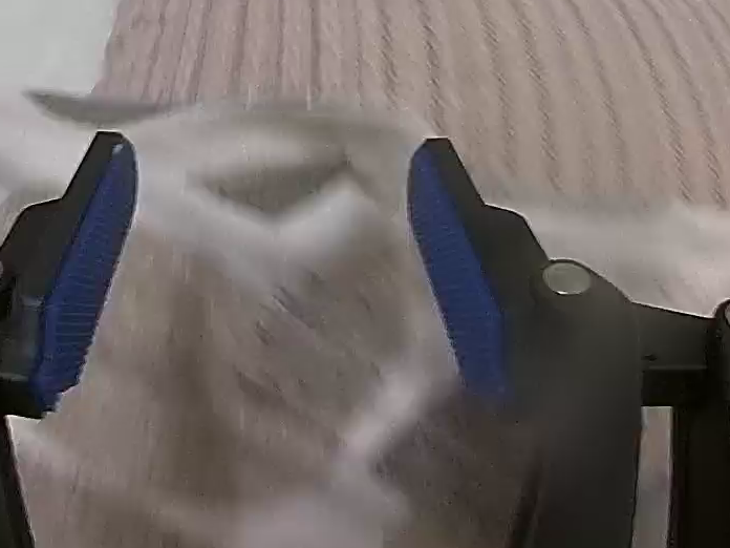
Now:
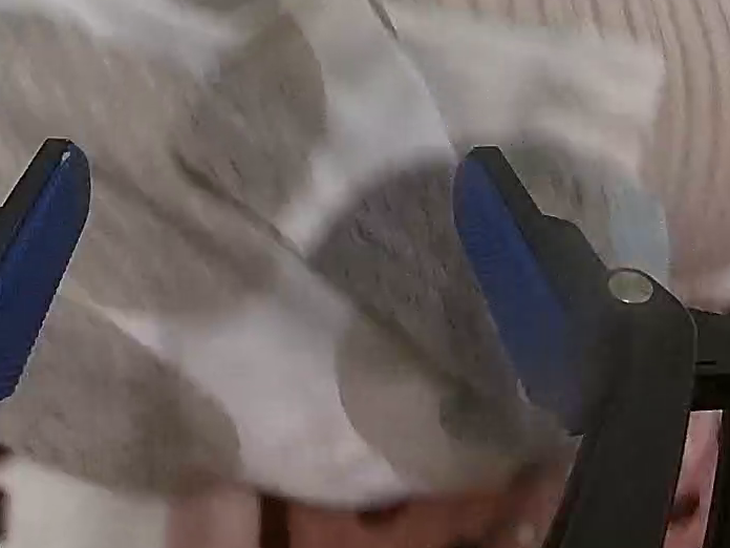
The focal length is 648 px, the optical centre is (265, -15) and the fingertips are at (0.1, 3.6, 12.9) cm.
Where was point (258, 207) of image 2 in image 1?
[316, 416]
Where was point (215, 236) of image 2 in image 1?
[262, 448]
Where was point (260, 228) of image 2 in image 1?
[317, 441]
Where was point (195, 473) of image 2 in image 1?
out of view
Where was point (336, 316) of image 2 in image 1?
[390, 519]
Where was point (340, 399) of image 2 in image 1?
out of view
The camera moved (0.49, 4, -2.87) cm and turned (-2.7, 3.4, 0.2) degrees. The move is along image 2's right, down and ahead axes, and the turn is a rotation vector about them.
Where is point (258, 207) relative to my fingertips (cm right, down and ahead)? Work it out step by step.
Match in image 1: (316, 416)
Lens distortion: too large to triangulate
Depth by eye ≈ 17.8 cm
Right of the camera ≈ -0.2 cm
Down from the camera ≈ 6.3 cm
From the fingertips = (right, down, depth) − fingertips = (-0.2, 6.3, 17.8) − (0.1, 3.6, 12.9) = (-0.3, 2.7, 4.9) cm
Is that point where the fingertips would close? no
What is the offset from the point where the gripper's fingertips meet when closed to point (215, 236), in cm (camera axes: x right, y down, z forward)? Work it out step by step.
Match in image 1: (262, 448)
Lens distortion: too large to triangulate
Depth by eye ≈ 17.8 cm
Right of the camera ≈ -1.4 cm
Down from the camera ≈ 7.3 cm
From the fingertips = (right, down, depth) − fingertips = (-1.4, 7.3, 17.8) − (0.1, 3.6, 12.9) = (-1.5, 3.7, 4.9) cm
Is that point where the fingertips would close? no
